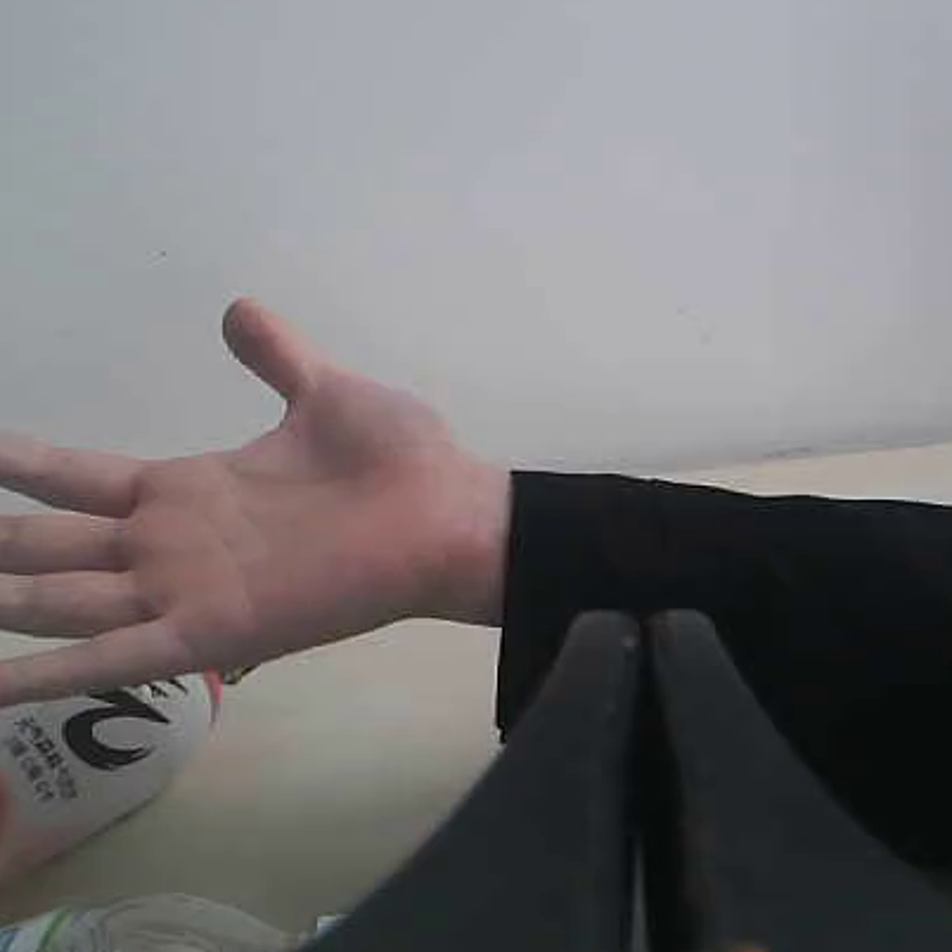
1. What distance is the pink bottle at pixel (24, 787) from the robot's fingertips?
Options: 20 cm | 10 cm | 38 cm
38 cm
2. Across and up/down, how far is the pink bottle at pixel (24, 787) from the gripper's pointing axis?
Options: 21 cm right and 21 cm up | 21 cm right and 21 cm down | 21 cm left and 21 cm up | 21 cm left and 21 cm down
21 cm left and 21 cm down
